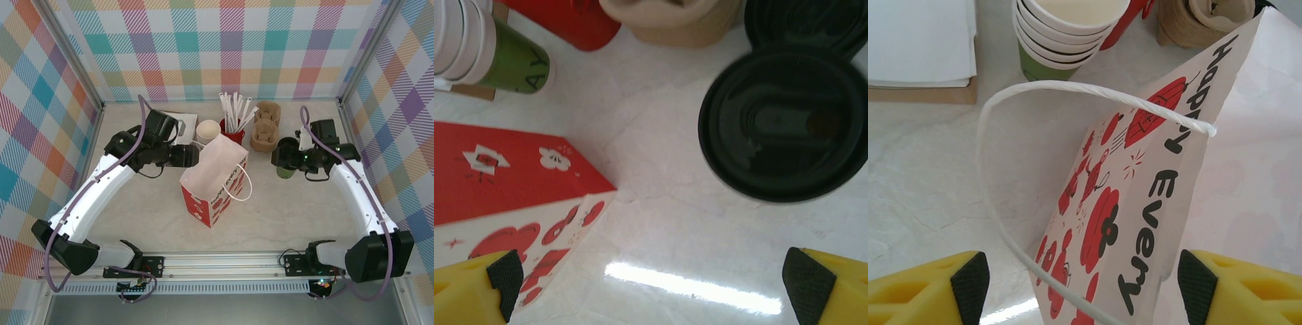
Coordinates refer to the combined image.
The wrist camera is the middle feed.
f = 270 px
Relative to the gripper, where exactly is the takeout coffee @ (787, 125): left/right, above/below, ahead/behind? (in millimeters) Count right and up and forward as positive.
(+69, +30, +63)
